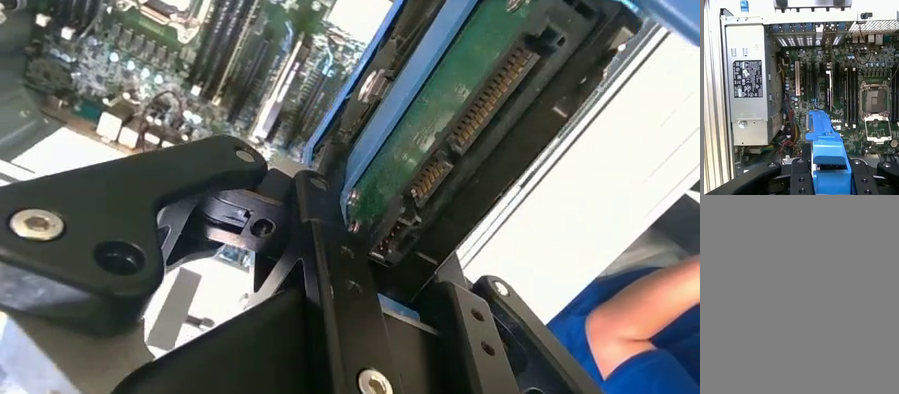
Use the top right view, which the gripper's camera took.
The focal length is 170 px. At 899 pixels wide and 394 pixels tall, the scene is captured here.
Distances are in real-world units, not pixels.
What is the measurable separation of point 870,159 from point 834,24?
0.35 m

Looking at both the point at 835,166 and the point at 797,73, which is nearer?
the point at 835,166

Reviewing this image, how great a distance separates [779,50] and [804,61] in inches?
2.65

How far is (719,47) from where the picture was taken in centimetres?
47.9

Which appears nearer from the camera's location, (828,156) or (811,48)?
(828,156)

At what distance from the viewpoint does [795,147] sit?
45.0cm

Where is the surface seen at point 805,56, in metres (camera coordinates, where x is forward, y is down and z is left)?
(0.440, -0.106, -0.011)

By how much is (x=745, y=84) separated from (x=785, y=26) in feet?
0.42

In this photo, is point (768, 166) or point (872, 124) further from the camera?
point (872, 124)

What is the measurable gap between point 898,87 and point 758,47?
0.35 meters

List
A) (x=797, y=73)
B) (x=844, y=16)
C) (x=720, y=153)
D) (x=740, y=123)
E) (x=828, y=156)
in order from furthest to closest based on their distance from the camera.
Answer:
(x=720, y=153), (x=797, y=73), (x=740, y=123), (x=844, y=16), (x=828, y=156)

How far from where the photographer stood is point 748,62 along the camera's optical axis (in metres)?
0.30

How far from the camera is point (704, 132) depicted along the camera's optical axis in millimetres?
500

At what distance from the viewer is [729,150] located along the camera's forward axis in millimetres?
309

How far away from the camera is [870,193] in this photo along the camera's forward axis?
0.262 feet

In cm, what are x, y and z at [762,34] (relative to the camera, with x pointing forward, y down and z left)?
(29.6, -10.7, 6.7)

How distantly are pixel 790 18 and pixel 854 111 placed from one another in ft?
0.89

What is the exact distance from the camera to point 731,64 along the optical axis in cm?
30.0

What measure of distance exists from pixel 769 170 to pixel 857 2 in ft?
1.60

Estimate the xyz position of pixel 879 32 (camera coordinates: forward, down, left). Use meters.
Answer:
(0.382, -0.149, -0.178)

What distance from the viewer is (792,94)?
1.463ft

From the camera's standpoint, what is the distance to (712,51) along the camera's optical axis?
0.48m

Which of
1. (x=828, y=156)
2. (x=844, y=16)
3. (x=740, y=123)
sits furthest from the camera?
(x=740, y=123)
